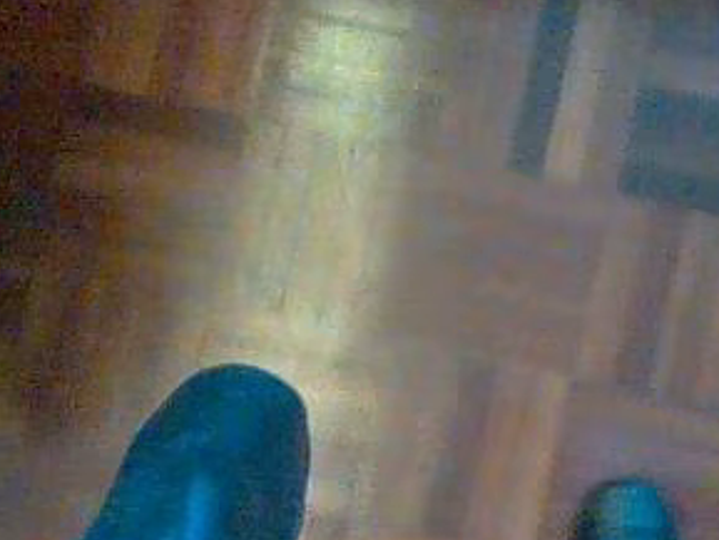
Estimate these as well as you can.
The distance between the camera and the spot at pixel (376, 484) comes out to 26.6 inches.
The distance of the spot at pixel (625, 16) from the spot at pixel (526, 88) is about 3.2 inches.
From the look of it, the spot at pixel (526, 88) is 26.8 inches from the camera.
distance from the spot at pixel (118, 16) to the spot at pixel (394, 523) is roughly 15.4 inches
